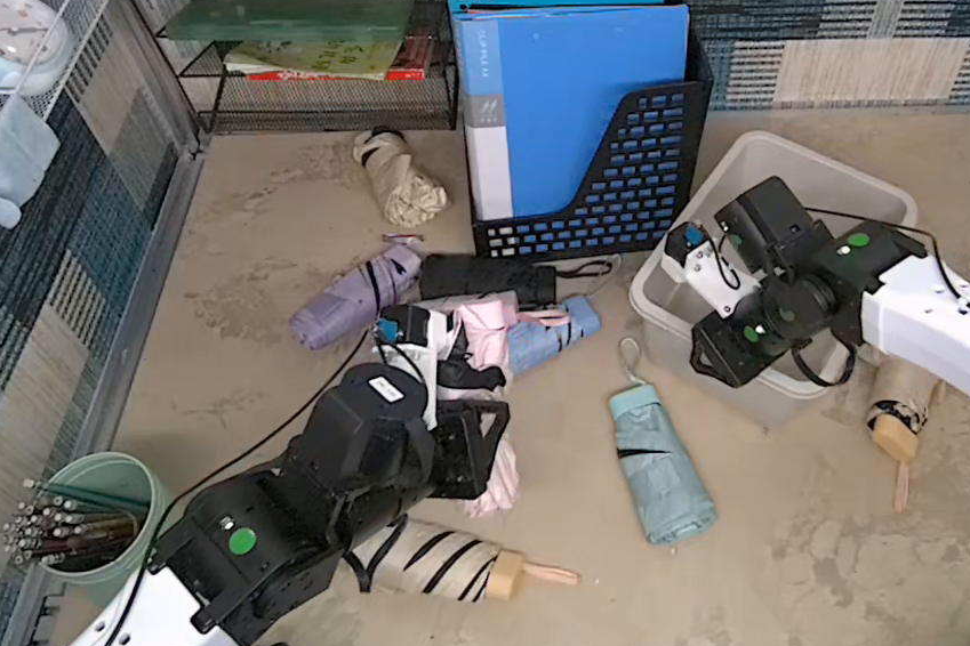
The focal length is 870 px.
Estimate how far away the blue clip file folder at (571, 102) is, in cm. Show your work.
Opposite edges: (571, 2), (571, 203)
True size ≈ 22.8 cm
Size in the image = 203 − 2 = 201 px
Distance = focal length × true size / size in the image = 870 × 22.8 / 201 = 98.7 cm
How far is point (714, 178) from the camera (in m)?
0.975
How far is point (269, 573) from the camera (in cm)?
48.9
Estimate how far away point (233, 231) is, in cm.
113.0
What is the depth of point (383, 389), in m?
0.553
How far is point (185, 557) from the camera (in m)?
0.496
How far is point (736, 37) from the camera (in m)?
1.176
